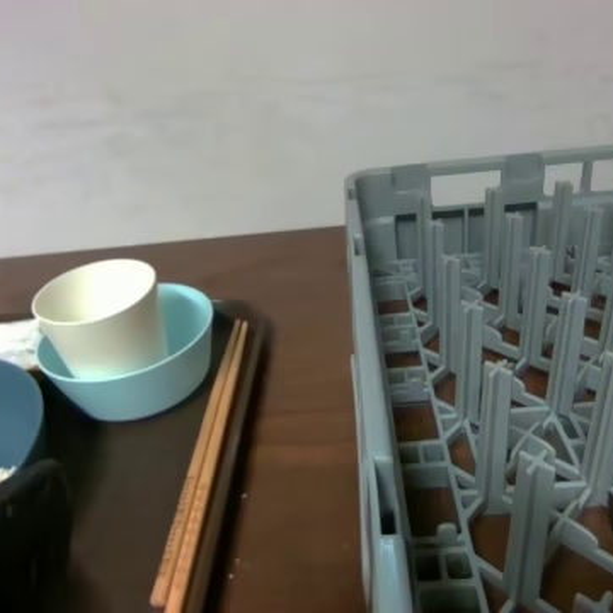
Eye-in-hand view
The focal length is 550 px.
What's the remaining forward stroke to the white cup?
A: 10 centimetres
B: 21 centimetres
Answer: B
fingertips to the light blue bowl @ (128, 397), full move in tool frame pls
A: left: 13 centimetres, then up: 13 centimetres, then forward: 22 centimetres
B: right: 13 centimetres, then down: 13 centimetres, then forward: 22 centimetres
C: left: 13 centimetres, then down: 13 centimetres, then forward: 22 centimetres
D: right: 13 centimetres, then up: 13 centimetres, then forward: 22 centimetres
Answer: C
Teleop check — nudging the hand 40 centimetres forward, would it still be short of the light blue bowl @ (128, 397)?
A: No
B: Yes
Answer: A
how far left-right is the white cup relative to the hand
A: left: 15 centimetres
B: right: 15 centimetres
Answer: A
